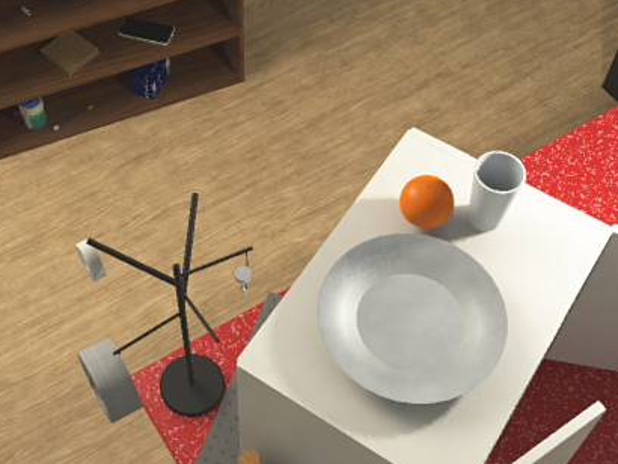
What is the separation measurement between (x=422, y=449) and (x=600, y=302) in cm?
48.8

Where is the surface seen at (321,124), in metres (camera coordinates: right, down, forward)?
(0.037, -0.308, 2.901)

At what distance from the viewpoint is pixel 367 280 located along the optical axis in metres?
1.38

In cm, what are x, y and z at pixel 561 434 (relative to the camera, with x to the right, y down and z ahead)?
(30.9, 24.8, 128.0)

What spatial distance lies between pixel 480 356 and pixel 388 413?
14.0cm

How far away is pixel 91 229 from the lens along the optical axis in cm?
268.4

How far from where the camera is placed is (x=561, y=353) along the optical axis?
1.76m

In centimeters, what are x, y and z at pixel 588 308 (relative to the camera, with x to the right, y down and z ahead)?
(43.7, 11.8, 162.4)

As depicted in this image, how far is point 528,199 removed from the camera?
1463mm

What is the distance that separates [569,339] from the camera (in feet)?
5.64

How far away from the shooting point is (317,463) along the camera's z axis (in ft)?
4.63

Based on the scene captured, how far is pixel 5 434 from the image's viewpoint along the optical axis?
2.38m

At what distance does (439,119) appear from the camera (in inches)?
115.19

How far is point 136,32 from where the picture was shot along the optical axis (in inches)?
108.80
